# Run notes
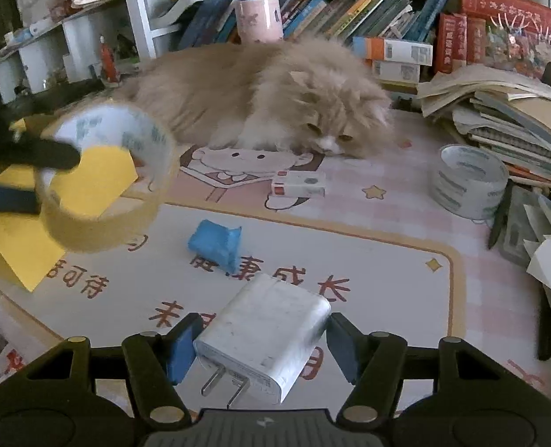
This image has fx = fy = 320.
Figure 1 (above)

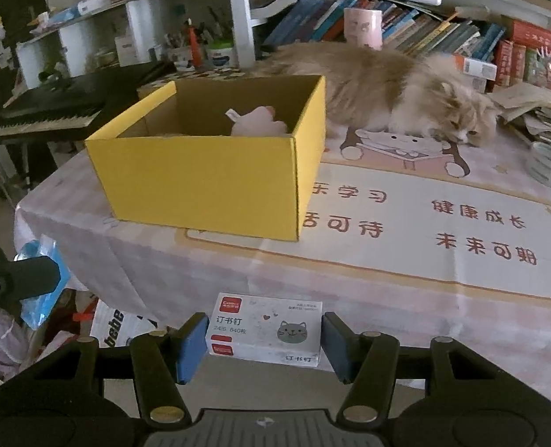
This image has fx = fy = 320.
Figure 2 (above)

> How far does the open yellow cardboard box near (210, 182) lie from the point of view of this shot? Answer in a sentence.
From where the picture was taken, the open yellow cardboard box near (210, 182) is about 0.313 m away.
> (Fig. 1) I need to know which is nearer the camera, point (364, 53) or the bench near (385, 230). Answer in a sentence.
Out of point (364, 53) and the bench near (385, 230), closest to the camera is the bench near (385, 230).
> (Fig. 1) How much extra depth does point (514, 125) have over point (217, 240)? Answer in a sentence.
Along the optical axis, point (514, 125) is offset behind point (217, 240) by 0.043 m.
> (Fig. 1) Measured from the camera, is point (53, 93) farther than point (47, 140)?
yes
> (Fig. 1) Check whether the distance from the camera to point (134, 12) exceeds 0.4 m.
yes
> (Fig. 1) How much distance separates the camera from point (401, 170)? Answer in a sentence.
The distance from the camera to point (401, 170) comes out to 0.368 m.
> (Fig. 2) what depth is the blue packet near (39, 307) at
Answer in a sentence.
Relative to the camera, the blue packet near (39, 307) sits at a depth of 0.125 m.
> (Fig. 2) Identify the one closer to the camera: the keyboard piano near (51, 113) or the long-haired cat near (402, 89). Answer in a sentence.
Of the keyboard piano near (51, 113) and the long-haired cat near (402, 89), the lower depth value goes to the long-haired cat.
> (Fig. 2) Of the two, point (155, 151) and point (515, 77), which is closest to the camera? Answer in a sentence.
Between point (515, 77) and point (155, 151), the nearer to the camera turns out to be point (155, 151).
